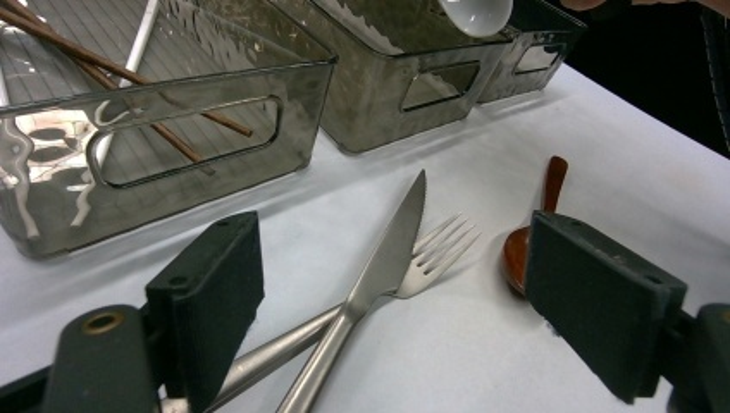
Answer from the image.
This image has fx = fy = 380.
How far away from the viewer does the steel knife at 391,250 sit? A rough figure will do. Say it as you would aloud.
Twenty centimetres
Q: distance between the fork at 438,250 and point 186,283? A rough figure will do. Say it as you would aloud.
Eighteen centimetres
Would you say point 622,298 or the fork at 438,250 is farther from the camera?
The fork at 438,250
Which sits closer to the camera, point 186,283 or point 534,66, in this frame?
Point 186,283
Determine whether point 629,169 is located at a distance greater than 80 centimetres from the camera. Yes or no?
No
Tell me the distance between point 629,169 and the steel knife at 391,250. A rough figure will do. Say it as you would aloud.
Thirty-one centimetres
